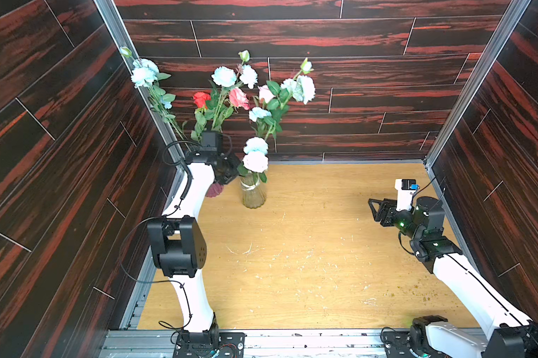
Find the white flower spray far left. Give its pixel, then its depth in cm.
(144, 72), 80.7 cm
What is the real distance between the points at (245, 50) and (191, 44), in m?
0.187
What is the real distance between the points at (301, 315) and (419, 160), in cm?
90.5
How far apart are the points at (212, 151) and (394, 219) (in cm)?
54.7
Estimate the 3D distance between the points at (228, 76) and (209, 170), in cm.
36.1
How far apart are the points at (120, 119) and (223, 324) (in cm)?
73.0
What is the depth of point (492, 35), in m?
0.829
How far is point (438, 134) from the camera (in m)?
1.130
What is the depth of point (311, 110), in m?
1.016
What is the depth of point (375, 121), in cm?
106.6
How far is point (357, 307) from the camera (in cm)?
82.7
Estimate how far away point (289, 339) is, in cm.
78.2
